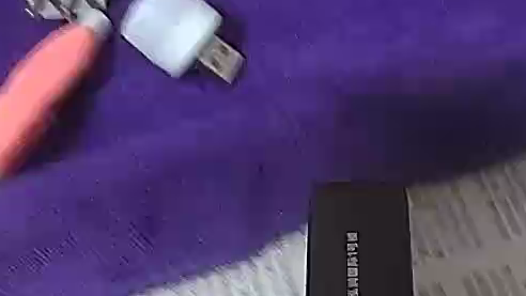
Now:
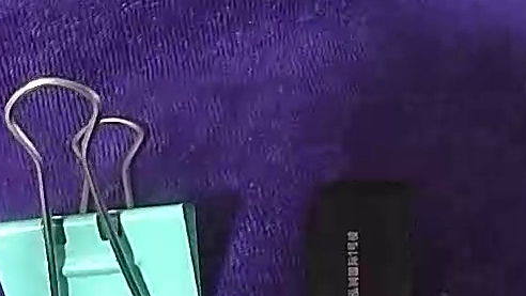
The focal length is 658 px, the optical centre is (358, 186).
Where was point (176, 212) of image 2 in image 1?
out of view
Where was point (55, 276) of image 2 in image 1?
out of view
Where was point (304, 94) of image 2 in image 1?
out of view
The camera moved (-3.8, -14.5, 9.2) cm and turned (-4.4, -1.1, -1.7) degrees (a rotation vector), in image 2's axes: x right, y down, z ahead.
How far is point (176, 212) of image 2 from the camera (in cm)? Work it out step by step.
In image 1: out of view, so can't triangulate
Depth by eye ≈ 11.6 cm
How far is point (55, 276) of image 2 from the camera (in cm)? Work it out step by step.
In image 1: out of view, so can't triangulate
Depth by eye ≈ 11.4 cm
